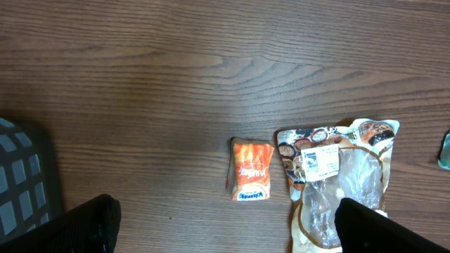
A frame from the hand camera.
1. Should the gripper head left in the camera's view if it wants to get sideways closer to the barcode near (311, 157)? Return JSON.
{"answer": "no"}
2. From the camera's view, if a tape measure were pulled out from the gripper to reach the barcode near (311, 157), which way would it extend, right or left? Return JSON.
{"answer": "right"}
